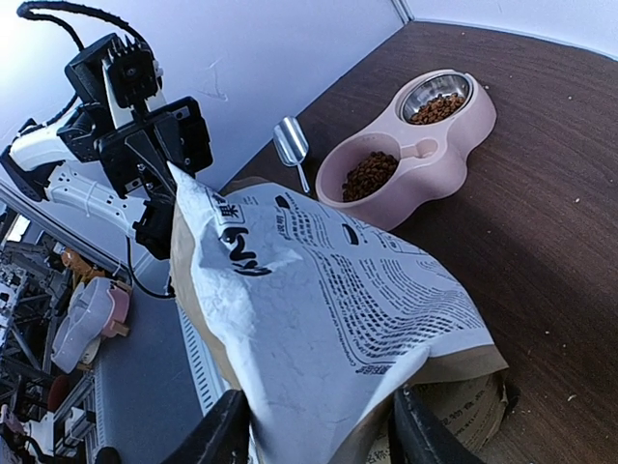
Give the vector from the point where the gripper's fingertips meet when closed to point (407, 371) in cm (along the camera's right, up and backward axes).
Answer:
(2.8, 1.0, -0.2)

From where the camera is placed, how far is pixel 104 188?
0.487m

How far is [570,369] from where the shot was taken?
21.0 centimetres

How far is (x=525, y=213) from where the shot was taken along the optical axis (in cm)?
31.2

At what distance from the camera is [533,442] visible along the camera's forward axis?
195 mm

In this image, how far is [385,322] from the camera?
0.125 m

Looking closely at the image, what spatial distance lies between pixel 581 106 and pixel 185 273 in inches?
19.59

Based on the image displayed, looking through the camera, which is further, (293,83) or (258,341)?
(293,83)

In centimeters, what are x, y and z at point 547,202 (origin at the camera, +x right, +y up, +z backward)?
(26.1, 3.0, -30.0)

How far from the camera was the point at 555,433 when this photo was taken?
0.188m

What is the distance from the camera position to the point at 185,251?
0.150 meters

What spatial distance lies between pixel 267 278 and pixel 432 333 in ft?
0.225

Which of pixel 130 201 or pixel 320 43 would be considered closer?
pixel 130 201

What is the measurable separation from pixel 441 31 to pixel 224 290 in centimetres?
73.8

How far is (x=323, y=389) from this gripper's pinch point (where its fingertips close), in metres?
0.009

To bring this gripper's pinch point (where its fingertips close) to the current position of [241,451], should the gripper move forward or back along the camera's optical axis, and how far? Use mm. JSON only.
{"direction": "back", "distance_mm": 28}

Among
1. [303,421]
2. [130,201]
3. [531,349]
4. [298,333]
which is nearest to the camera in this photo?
[303,421]

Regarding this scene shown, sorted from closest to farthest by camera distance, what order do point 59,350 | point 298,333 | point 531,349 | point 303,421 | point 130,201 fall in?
point 303,421, point 298,333, point 531,349, point 130,201, point 59,350

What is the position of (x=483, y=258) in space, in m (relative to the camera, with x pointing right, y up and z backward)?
(0.182, -0.031, -0.319)

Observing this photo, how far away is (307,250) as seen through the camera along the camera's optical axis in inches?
6.28

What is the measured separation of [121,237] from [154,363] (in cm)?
36.3

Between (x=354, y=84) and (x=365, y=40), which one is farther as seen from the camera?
(x=365, y=40)

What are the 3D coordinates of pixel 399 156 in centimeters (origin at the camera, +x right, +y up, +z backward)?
(11.7, 10.0, -43.3)

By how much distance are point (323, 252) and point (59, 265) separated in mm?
1450

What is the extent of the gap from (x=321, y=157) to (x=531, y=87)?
378 mm

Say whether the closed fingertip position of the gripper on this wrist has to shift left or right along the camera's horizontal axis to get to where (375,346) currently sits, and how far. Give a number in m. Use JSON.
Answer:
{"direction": "right", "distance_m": 0.020}

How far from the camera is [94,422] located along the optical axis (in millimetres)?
544
